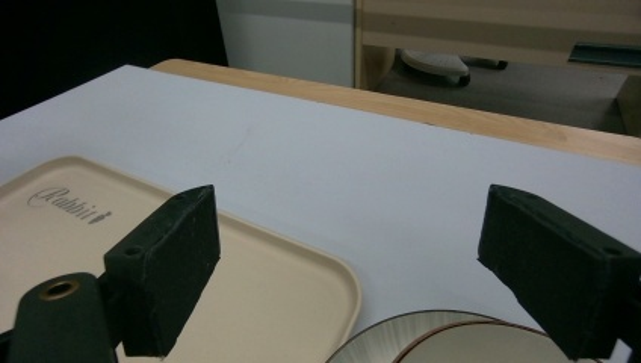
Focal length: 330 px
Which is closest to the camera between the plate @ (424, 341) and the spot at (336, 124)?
The nearer one is the plate @ (424, 341).
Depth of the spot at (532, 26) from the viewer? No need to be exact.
It's roughly 1.12 m from the lens.
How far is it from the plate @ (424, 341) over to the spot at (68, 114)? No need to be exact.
The distance is about 0.55 m.
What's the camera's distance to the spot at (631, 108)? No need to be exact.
Maybe 1.34 m.
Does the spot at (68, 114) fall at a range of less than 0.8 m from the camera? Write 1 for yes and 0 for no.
1
